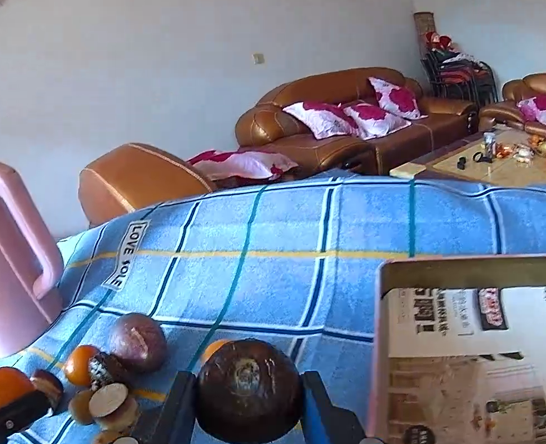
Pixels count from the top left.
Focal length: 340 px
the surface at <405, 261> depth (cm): 22
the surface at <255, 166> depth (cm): 143
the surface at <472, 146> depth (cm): 155
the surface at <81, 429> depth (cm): 19
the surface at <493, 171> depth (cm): 125
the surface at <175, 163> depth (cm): 115
